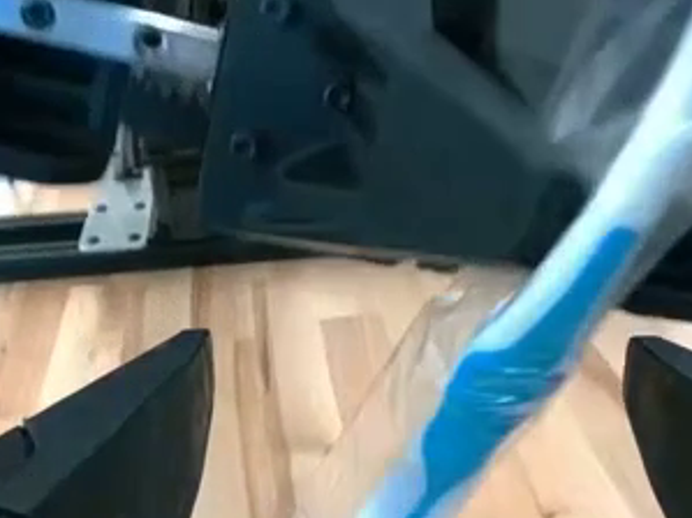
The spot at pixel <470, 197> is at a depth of 8 cm.
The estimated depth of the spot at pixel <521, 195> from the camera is 8 cm.
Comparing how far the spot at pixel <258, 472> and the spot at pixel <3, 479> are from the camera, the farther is the spot at pixel <258, 472>.
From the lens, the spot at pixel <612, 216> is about 7 cm away.
